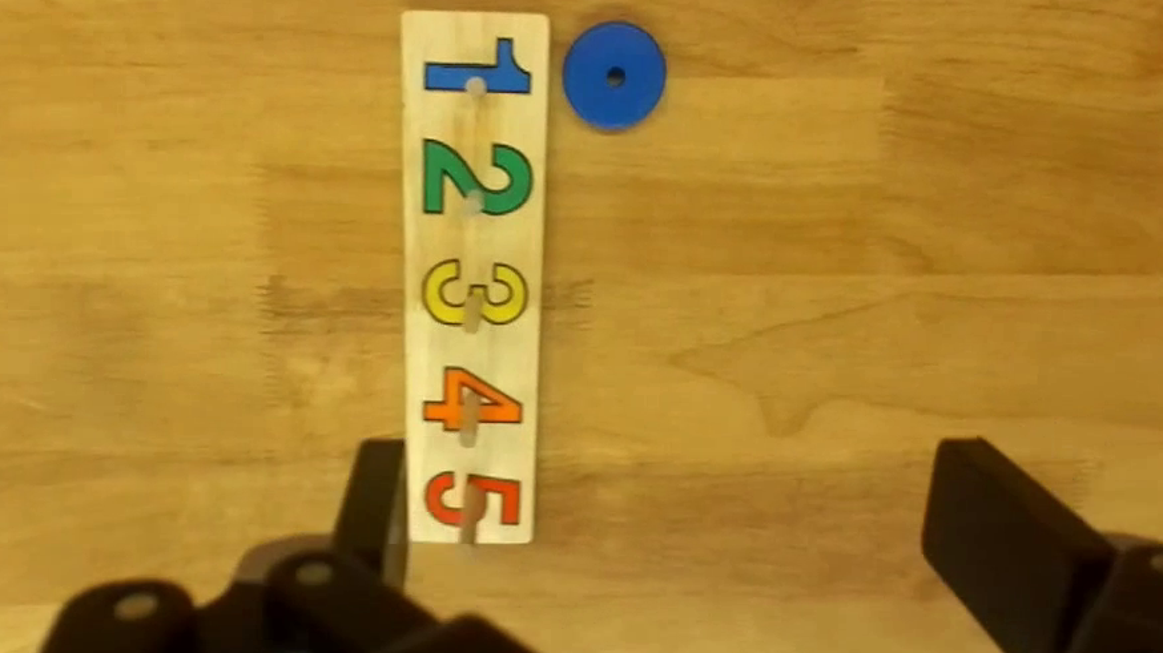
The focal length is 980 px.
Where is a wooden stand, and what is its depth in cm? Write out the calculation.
Position in the image: (499, 238)
Opposite edges: (475, 12), (475, 543)
Size in the image = 543 − 12 = 531 px
Actual size ≈ 22.2 cm
Depth = focal length × actual size / size in the image = 980 × 22.2 / 531 = 41.0 cm
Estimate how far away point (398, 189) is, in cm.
38.8
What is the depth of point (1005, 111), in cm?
37.5
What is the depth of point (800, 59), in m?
0.37
